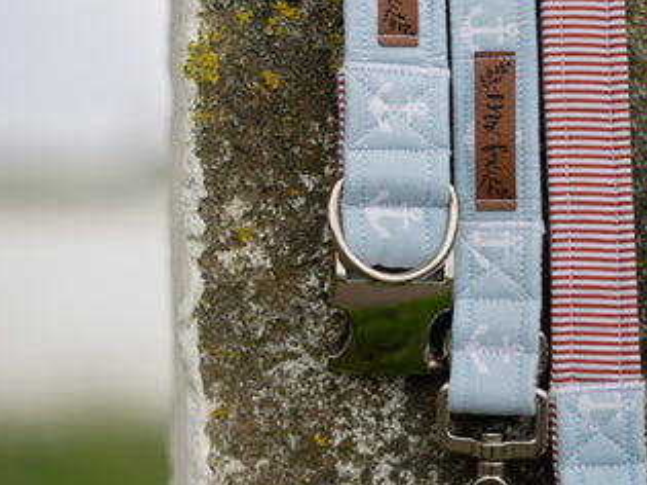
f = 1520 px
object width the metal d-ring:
3.3 centimeters
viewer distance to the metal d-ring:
41.3 centimeters
